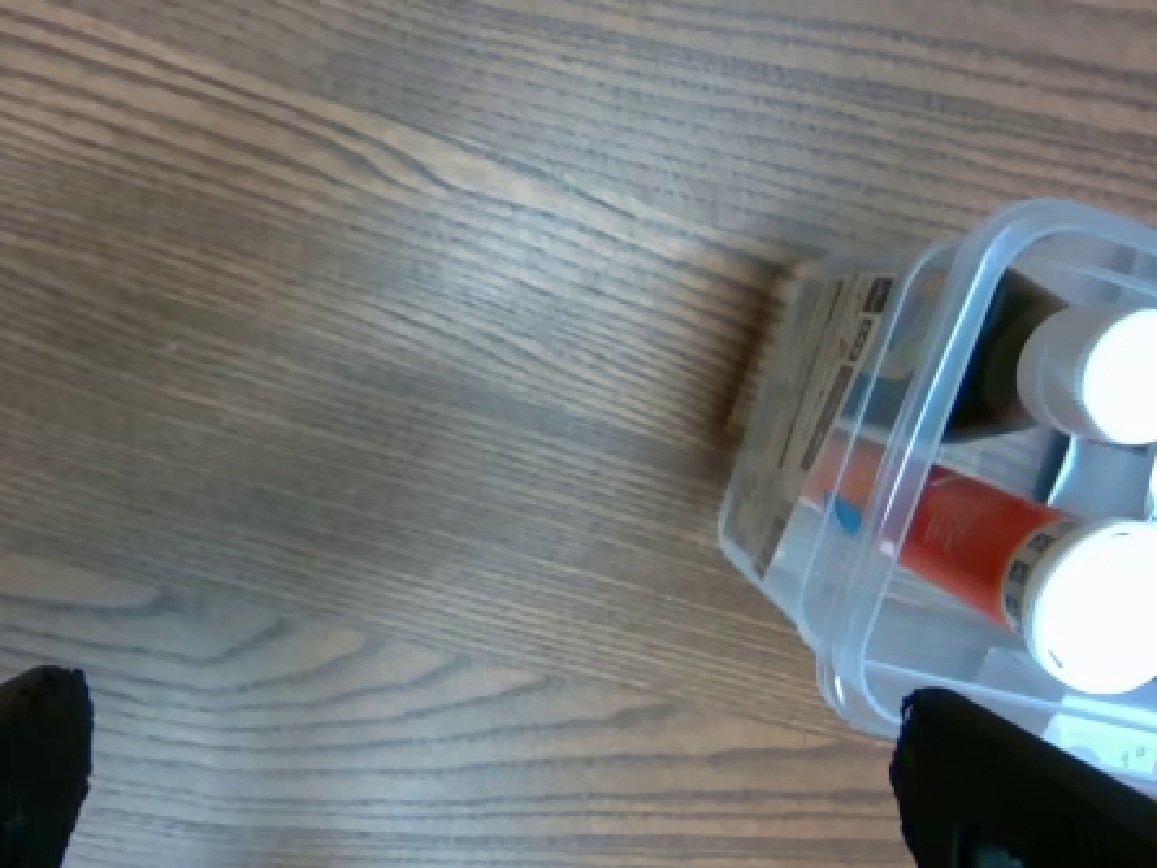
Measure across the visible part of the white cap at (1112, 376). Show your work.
Physical size ≈ 2.8 cm
Endpoints: (1108, 440), (1117, 308)
Size in the image = √((1117 − 1108)² + (440 − 308)²) = 132 px
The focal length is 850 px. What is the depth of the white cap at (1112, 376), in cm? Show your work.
Distance = focal length × physical size ÷ size in the image = 850 × 2.8 ÷ 132 = 18.0 cm
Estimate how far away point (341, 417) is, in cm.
26.8
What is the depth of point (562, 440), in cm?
28.1
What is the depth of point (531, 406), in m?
0.277
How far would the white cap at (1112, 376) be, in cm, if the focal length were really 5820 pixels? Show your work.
Distance = focal length × physical size ÷ size in the image = 5820 × 2.8 ÷ 132 = 123.5 cm
